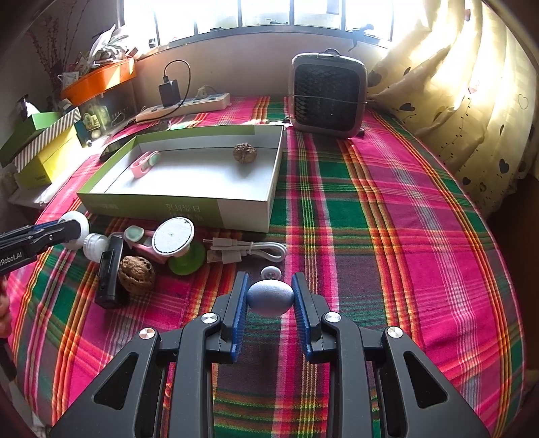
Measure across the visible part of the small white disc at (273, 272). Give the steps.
True span ≈ 1.3 cm
Edges: (260, 272), (281, 273)
Span in the image = √((281 - 260)² + (273 - 272)²) = 21 px
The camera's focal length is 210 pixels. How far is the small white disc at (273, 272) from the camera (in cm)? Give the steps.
Depth = focal length · true span / span in the image = 210 · 1.3 / 21 = 13.0 cm
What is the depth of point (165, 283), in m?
0.14
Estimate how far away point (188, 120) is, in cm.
38.1
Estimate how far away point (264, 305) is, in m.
0.10
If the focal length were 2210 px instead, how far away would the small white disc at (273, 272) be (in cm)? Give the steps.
Depth = focal length · true span / span in the image = 2210 · 1.3 / 21 = 136.8 cm
